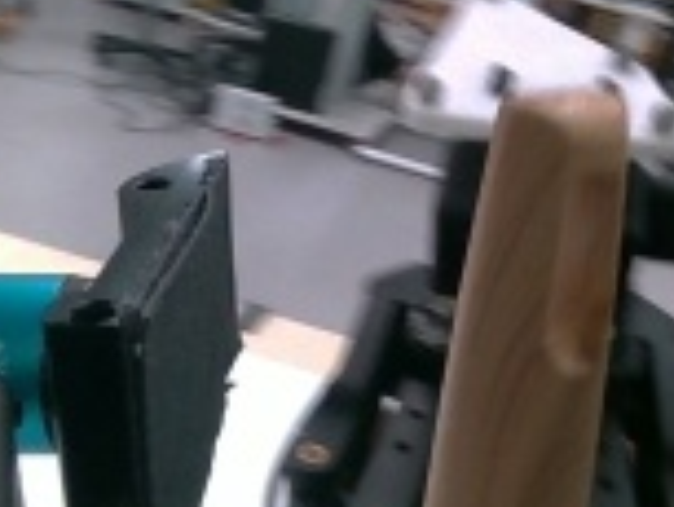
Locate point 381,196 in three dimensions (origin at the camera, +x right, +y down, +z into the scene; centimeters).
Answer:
(15.3, -19.8, 323.4)

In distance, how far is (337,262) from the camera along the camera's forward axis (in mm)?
2552

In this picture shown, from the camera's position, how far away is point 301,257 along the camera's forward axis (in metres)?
2.516

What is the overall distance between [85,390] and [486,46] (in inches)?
5.53

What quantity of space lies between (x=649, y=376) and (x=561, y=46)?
0.071 meters

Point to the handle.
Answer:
(530, 319)

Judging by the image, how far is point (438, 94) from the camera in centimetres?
18.2

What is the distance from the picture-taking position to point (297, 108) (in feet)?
11.682

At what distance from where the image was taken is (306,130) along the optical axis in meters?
3.584

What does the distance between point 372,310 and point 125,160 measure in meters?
2.643

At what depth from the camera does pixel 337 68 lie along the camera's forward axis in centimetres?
356.7

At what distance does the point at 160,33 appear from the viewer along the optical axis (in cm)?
380.2

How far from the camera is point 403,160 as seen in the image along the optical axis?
11.768 feet

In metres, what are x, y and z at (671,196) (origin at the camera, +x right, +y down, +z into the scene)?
(0.067, -0.012, 0.188)
